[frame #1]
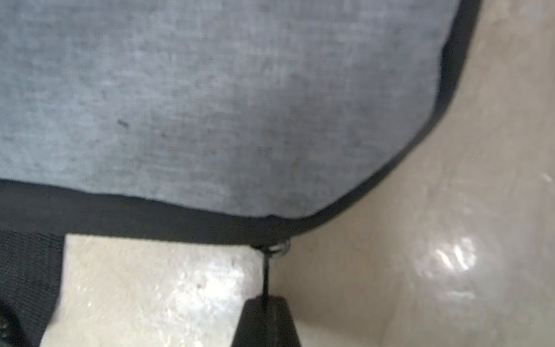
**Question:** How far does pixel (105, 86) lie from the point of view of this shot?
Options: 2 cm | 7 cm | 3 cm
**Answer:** 7 cm

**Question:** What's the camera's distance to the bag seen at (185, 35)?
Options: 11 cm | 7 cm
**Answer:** 7 cm

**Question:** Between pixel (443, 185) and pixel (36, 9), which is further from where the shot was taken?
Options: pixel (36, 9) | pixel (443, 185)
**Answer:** pixel (443, 185)

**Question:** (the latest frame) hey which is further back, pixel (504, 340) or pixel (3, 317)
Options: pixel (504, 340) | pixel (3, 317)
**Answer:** pixel (3, 317)

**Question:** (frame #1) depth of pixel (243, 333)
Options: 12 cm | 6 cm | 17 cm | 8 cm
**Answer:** 8 cm

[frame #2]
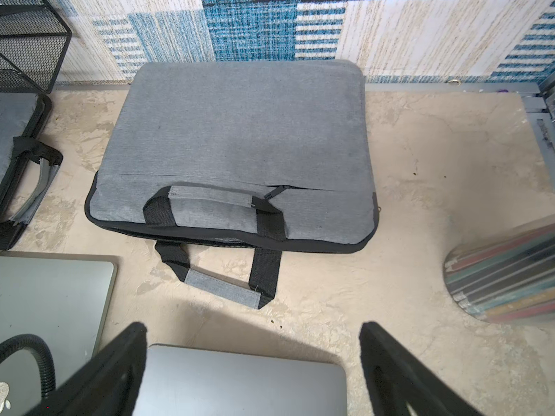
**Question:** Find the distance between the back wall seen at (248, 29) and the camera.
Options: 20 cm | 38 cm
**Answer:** 38 cm

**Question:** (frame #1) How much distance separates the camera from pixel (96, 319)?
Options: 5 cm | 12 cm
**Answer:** 12 cm

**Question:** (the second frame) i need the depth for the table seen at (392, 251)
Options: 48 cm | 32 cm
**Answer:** 32 cm

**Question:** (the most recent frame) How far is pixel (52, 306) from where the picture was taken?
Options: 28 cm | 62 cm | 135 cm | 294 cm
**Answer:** 28 cm

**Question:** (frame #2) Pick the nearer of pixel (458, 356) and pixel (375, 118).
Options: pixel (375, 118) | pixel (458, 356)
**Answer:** pixel (458, 356)

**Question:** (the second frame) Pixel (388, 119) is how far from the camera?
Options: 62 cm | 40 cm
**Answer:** 40 cm

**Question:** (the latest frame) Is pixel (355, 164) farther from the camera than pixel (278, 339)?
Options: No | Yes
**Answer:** Yes

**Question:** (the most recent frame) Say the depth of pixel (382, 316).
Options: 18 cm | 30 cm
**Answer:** 30 cm

